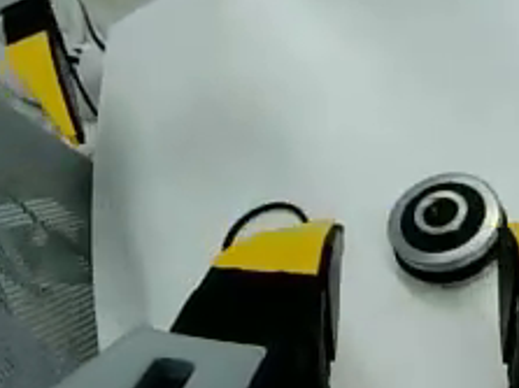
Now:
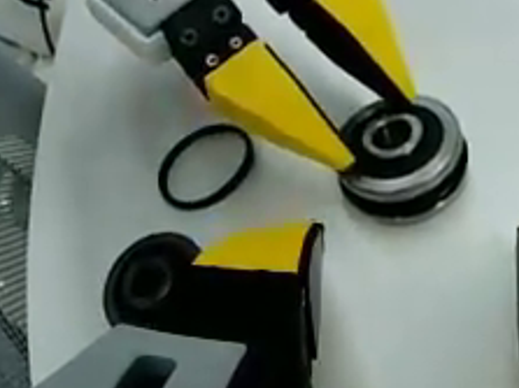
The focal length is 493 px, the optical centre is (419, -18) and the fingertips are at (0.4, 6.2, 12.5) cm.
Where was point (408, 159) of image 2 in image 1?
[454, 235]
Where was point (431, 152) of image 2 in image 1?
[474, 229]
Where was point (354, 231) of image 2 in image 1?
[403, 292]
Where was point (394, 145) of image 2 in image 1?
[442, 222]
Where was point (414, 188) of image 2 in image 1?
[459, 259]
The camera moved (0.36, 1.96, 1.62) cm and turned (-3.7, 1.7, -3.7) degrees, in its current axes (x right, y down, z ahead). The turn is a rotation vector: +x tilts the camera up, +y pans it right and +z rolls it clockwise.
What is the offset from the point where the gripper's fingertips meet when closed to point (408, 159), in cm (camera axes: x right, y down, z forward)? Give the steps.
Same point in image 1: (454, 235)
Lens distortion: too large to triangulate
Depth ≈ 13.9 cm
Right of the camera ≈ -0.3 cm
Down from the camera ≈ 5.2 cm
Offset = (right, down, depth) - fingertips = (-0.3, 5.2, 13.9) - (0.4, 6.2, 12.5) = (-0.7, -1.0, 1.4) cm
Between the fingers? maybe
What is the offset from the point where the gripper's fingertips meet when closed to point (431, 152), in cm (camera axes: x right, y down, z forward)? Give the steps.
Same point in image 1: (474, 229)
Lens distortion: too large to triangulate
Depth ≈ 14.0 cm
Right of the camera ≈ 0.4 cm
Down from the camera ≈ 5.0 cm
Offset = (right, down, depth) - fingertips = (0.4, 5.0, 14.0) - (0.4, 6.2, 12.5) = (0.0, -1.2, 1.5) cm
Between the fingers? maybe
